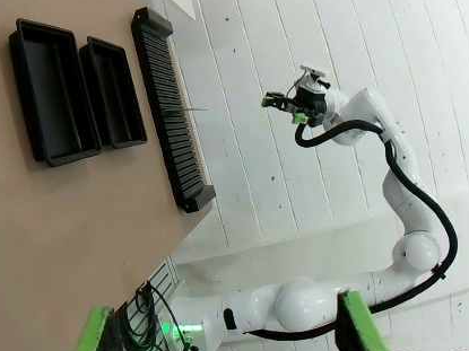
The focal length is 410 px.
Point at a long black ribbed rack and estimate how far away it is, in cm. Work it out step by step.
Location: (152, 28)
Edge pixels: (145, 8), (198, 210)
Size in pixels = sqrt((198 - 145)^2 + (210 - 8)^2) = 209 px
Physical size ≈ 47.7 cm
Depth = focal length * physical size / size in pixels = 410 * 47.7 / 209 = 93.6 cm
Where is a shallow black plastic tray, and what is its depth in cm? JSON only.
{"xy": [49, 73], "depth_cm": 51.3}
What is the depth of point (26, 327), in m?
0.368
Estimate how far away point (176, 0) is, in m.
1.366
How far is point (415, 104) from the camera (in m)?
1.916
